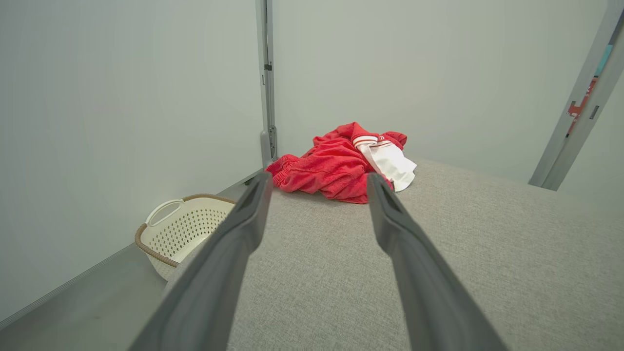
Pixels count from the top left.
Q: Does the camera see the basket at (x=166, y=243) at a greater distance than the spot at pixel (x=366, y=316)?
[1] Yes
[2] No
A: [1] Yes
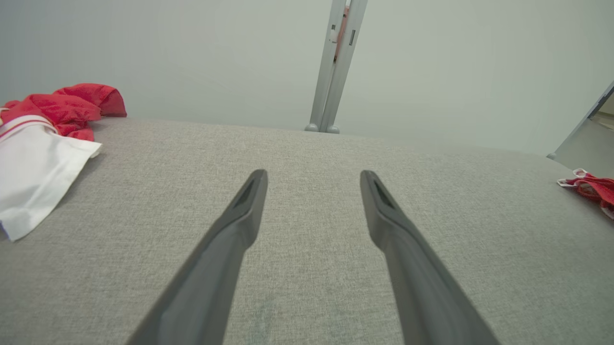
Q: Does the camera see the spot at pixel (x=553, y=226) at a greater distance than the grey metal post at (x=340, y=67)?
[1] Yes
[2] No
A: [2] No
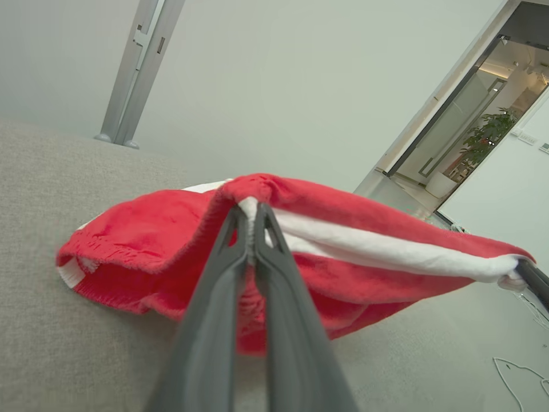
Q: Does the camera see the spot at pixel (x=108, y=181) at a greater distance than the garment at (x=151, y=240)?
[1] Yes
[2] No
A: [1] Yes
